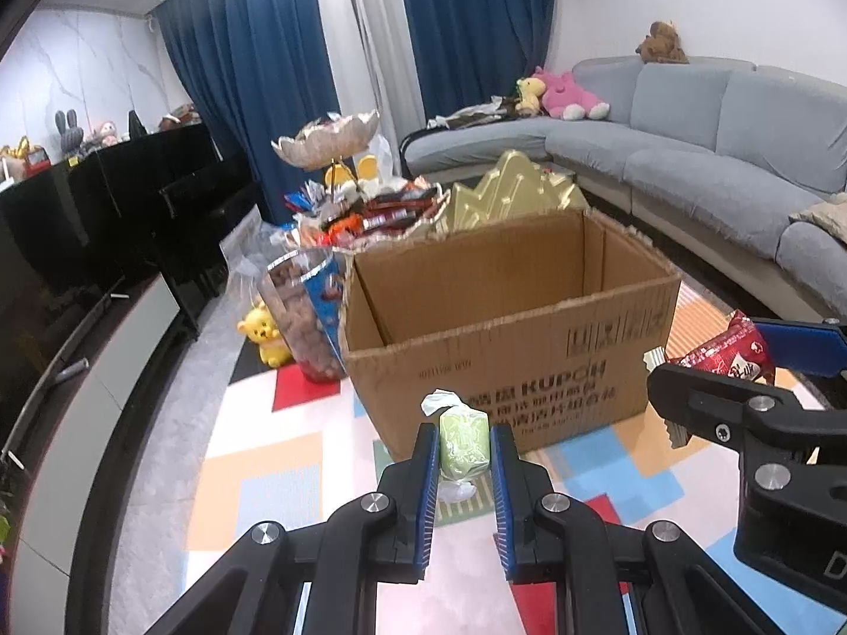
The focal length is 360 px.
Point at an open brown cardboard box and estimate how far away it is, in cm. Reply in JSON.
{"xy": [510, 319], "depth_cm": 20.8}
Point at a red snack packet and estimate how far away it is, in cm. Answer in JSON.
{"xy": [725, 349], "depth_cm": 10.1}
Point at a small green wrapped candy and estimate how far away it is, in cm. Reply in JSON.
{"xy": [463, 443], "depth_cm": 11.9}
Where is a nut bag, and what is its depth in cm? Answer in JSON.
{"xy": [304, 313], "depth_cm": 36.0}
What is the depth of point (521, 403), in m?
0.26
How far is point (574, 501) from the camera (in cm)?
7.8
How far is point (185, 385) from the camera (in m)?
1.16
